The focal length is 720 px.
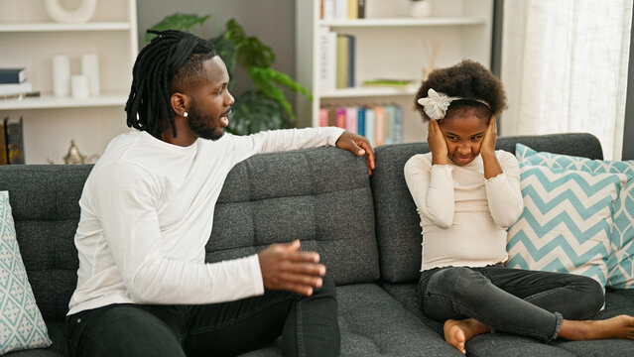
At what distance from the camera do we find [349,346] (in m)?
1.78

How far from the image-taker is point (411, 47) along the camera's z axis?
4078mm

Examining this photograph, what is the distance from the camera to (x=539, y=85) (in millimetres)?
3402

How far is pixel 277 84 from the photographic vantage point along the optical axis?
394 cm

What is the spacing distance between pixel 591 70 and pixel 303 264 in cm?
200

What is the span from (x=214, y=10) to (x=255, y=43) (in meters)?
0.31

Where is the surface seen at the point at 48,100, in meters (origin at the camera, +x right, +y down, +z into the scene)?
(-1.24, -0.36, 3.31)

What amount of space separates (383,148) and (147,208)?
892 mm

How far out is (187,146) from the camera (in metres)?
1.83

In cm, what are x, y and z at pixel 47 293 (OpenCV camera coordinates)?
(-71, 30, 190)

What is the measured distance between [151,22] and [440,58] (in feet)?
5.28

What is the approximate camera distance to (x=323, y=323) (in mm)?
1709

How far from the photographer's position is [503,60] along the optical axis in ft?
12.1

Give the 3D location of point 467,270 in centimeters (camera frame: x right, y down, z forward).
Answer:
(40, 24, 189)

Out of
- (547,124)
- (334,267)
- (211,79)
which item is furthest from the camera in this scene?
(547,124)

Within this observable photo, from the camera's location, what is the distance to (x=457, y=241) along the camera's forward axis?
6.79ft

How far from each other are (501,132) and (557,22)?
70 cm

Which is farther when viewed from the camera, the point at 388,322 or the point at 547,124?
the point at 547,124

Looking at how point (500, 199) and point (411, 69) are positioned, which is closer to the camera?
point (500, 199)

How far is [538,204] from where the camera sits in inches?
85.6

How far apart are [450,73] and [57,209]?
3.85ft

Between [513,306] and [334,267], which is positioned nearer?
[513,306]

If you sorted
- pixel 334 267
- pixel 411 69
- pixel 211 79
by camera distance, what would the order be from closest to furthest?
pixel 211 79 < pixel 334 267 < pixel 411 69
